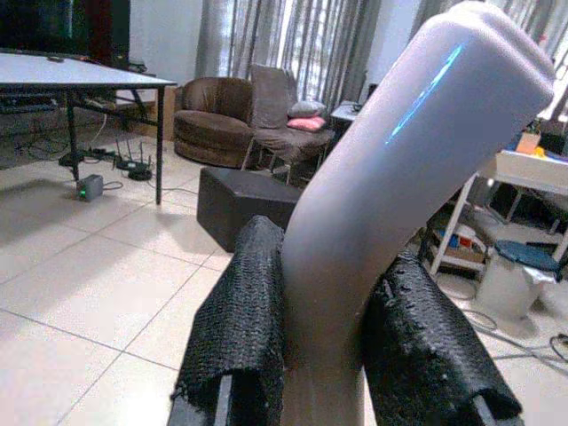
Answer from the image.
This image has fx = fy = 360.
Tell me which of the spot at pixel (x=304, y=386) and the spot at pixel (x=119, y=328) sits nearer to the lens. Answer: The spot at pixel (x=304, y=386)
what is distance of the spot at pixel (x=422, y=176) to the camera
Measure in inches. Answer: Approximately 2.5 inches
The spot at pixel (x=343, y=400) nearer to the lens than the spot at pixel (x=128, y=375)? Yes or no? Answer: Yes
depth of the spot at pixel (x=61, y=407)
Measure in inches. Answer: Approximately 31.8 inches
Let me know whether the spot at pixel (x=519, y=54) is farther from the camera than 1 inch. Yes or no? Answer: Yes
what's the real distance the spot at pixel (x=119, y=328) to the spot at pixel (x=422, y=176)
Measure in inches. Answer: Approximately 45.0 inches
